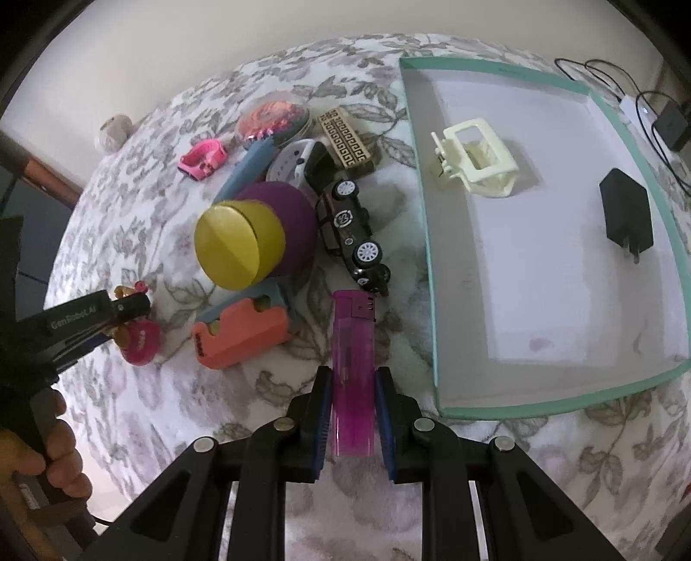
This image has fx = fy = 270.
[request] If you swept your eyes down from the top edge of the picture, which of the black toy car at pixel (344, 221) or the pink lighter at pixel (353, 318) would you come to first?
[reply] The black toy car.
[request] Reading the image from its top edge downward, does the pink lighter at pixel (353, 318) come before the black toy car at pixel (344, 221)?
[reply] No.
